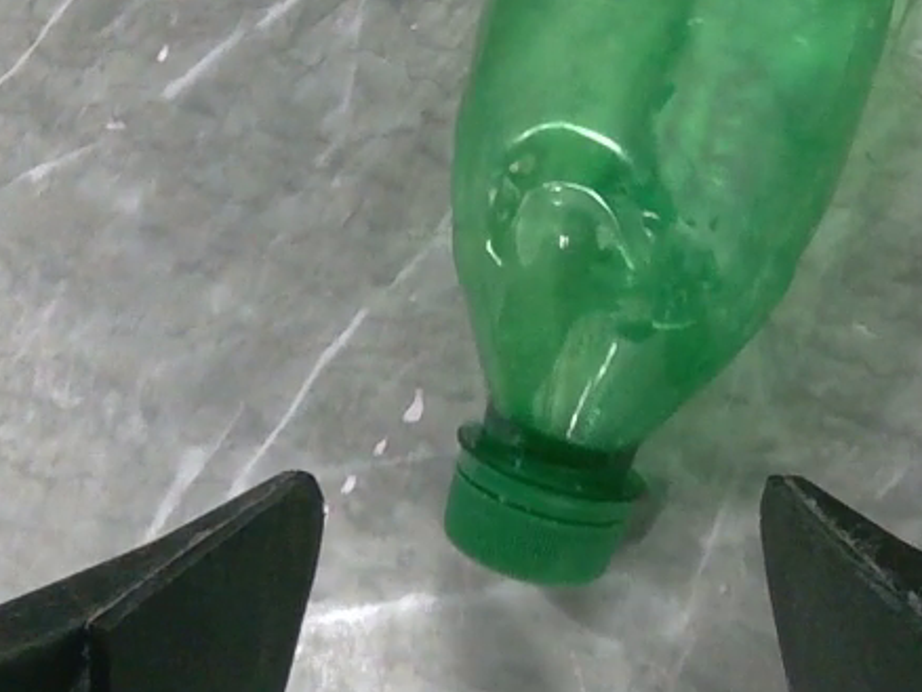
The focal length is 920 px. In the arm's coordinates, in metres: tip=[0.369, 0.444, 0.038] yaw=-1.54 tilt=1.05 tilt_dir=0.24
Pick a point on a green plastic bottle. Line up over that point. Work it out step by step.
Green plastic bottle: at (657, 152)
Where the gripper would land: (541, 495)
Offset right in the image ≈ 0.028 m
Offset up in the image ≈ 0.045 m
Image right, in the arm's axes = (cos(yaw), sin(yaw)) = (cos(-1.54), sin(-1.54)) = (0.031, -1.000)
Image up, in the arm's axes = (-sin(yaw), cos(yaw)) = (1.000, 0.031)
Move = offset right × image right + offset up × image up = 0.028 × (0.031, -1.000) + 0.045 × (1.000, 0.031) = (0.046, -0.027) m
Target = tip + move = (0.369, 0.444) + (0.046, -0.027) = (0.415, 0.417) m
Length of the move = √(0.046² + (-0.027)²) = 0.053 m
Lined up already (within 0.02 m)? 0.053 ≥ 0.02, so no
